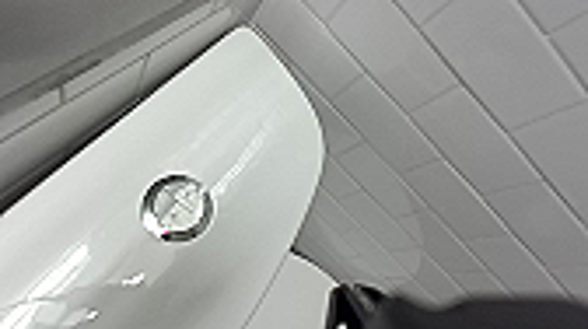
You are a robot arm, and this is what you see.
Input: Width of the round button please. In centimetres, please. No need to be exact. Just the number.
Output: 6
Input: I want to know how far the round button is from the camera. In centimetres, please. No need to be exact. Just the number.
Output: 27
